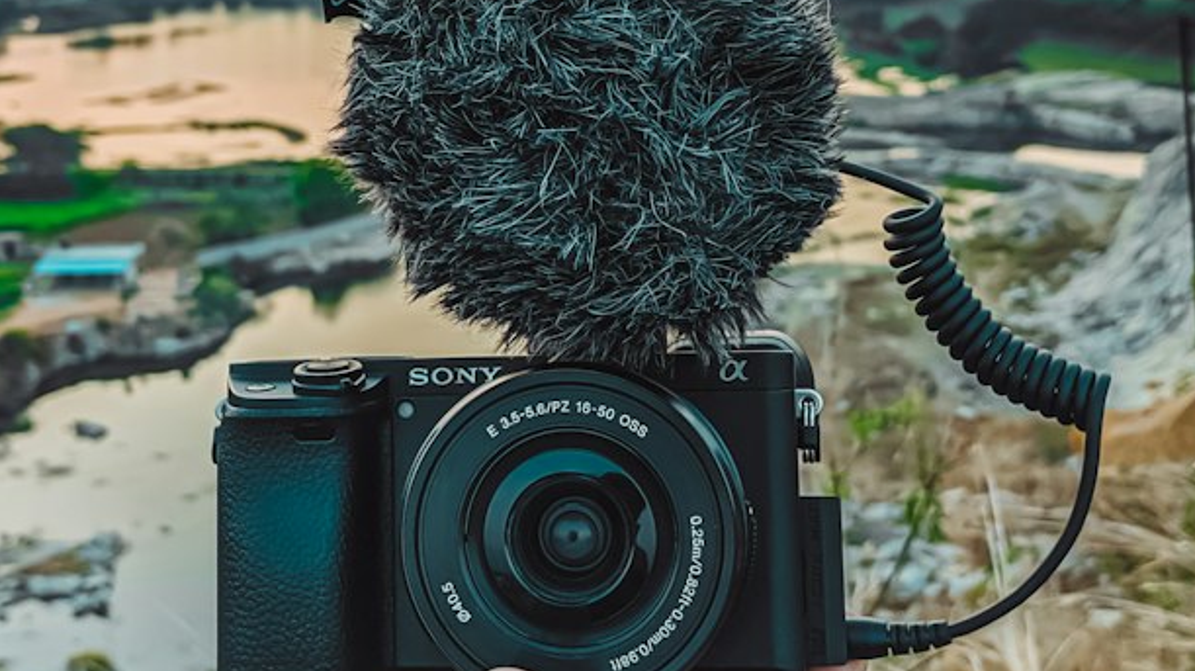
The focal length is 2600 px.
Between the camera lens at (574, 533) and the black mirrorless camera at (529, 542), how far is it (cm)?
0.9 cm
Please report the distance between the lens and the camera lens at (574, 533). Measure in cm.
48.8 cm
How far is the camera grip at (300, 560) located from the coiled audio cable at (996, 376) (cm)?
14.4 cm
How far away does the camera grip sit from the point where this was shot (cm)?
51.6 cm
